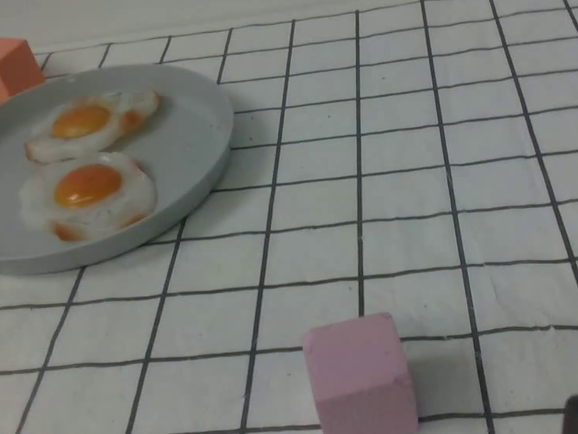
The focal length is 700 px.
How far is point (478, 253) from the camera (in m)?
0.331
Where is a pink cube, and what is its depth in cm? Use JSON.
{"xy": [363, 381], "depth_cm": 24.3}
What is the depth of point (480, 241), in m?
0.337
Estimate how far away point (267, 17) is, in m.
0.546
